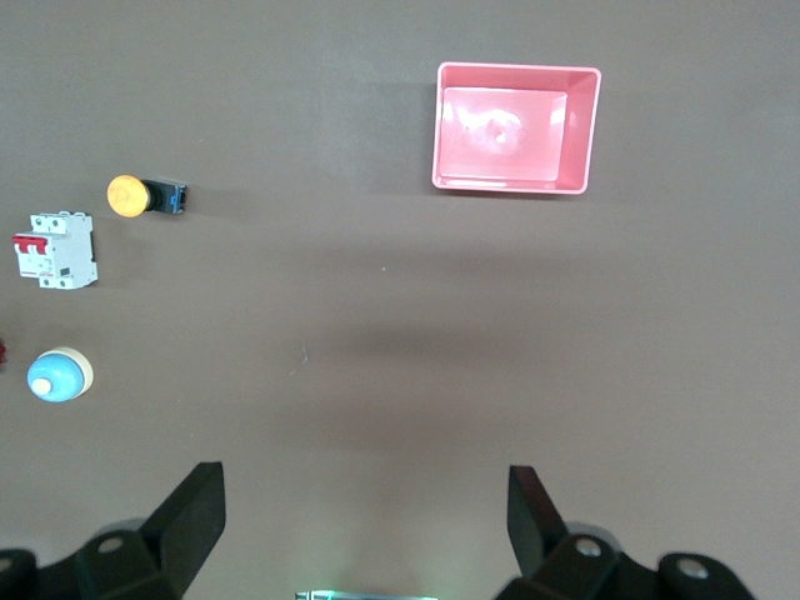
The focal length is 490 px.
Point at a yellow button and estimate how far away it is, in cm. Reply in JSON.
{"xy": [129, 196], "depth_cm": 45.2}
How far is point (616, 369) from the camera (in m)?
0.57
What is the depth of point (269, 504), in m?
0.63
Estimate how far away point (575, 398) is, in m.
0.58
